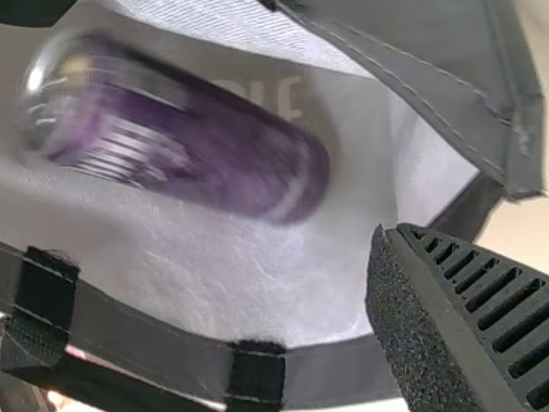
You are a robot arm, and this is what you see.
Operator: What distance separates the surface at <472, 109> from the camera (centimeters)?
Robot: 16 centimetres
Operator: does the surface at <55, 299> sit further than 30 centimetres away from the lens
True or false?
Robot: False
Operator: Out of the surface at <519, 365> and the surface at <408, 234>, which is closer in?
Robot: The surface at <519, 365>
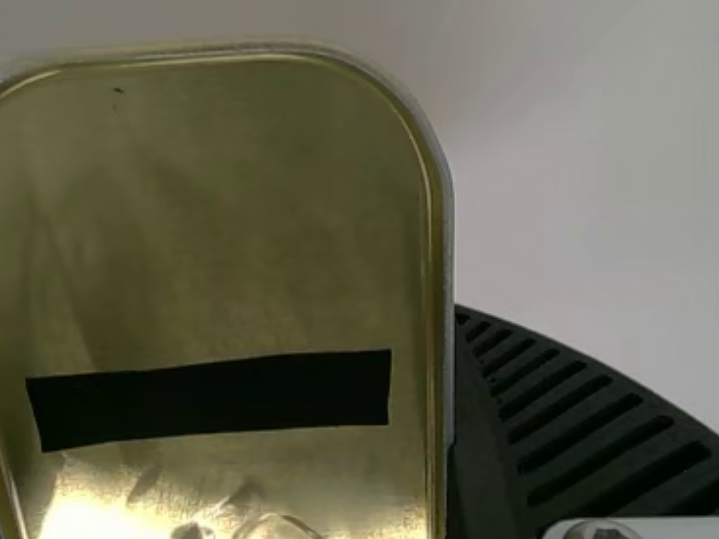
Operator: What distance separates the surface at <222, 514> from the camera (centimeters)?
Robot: 9 centimetres
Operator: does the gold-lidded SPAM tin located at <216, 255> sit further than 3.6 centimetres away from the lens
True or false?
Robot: True
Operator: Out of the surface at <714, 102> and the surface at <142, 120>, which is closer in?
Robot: The surface at <142, 120>
